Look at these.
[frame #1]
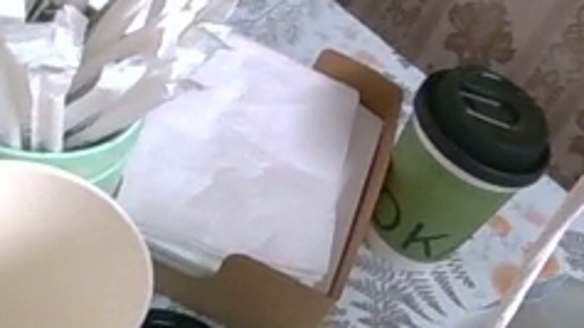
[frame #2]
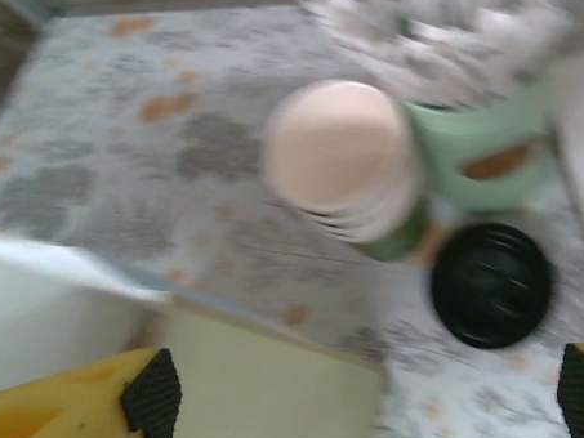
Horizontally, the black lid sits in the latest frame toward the right.
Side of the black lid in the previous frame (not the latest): right.
